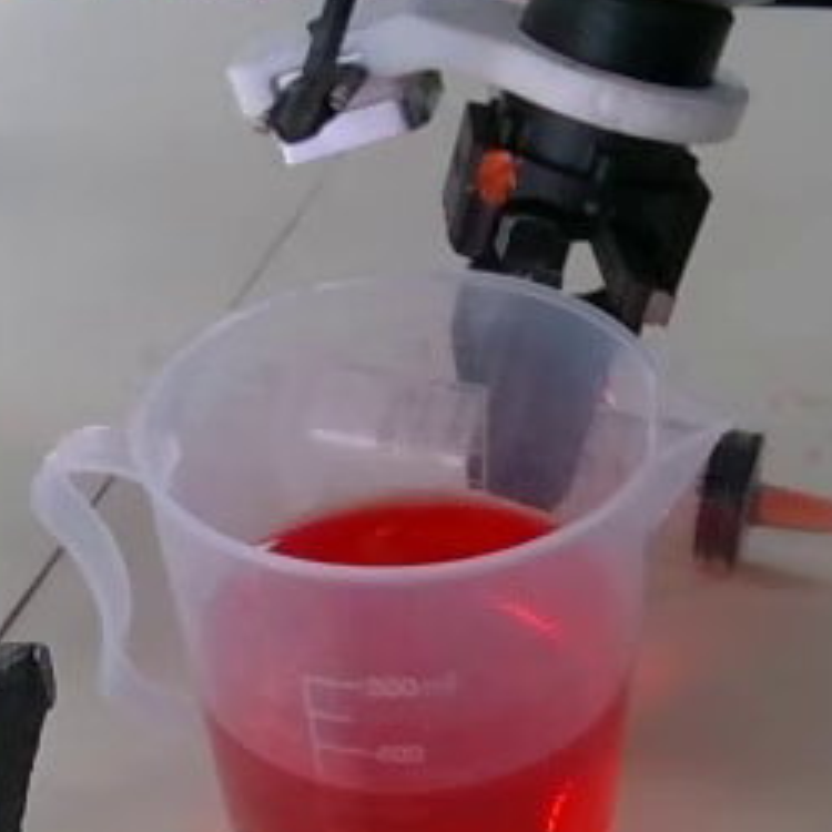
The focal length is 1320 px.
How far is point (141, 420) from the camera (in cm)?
23.8
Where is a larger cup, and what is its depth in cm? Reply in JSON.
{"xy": [417, 723], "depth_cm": 22.4}
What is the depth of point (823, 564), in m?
0.34
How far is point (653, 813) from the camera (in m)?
0.29
